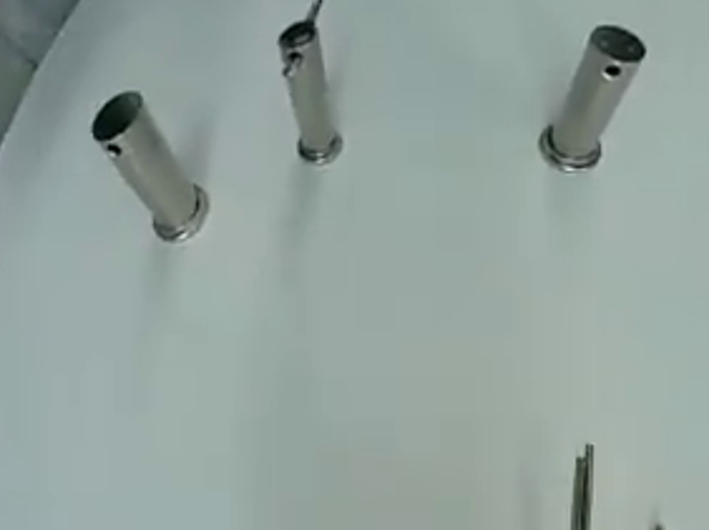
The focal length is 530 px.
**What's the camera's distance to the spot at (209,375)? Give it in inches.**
7.4 in

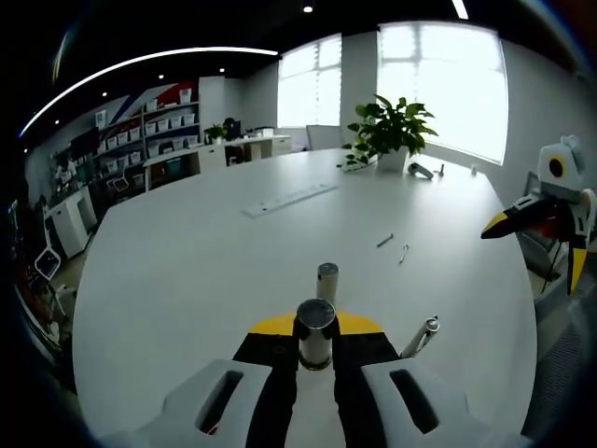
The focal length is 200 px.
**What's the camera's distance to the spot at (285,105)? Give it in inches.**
138.0 in

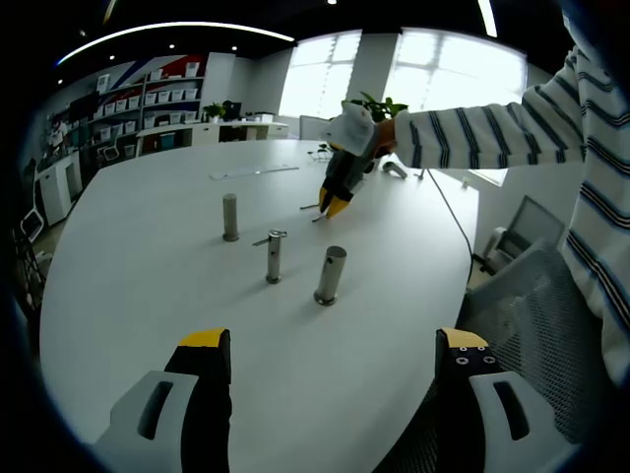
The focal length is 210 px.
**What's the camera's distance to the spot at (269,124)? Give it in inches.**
108.4 in

